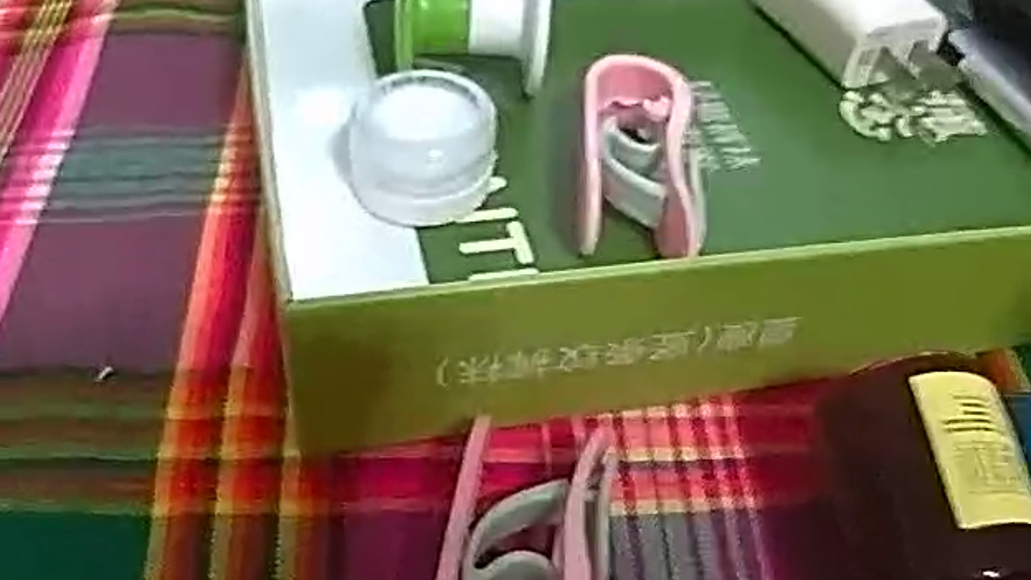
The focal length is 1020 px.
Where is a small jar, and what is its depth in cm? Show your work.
Position in the image: (423, 144)
Endpoints: (418, 71), (418, 227)
Apparent size = 227 − 71 = 156 px
Real size ≈ 3.0 cm
Distance from the camera = focal length × real size ÷ apparent size = 1020 × 3.0 ÷ 156 = 19.6 cm
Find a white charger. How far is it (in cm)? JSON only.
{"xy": [850, 12], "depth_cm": 22.4}
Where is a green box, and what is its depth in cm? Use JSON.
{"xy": [693, 342], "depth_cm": 15.7}
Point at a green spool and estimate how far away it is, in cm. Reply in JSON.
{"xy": [450, 7], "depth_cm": 20.0}
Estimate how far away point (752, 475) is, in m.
0.164
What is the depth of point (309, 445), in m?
0.154
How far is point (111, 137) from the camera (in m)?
0.204
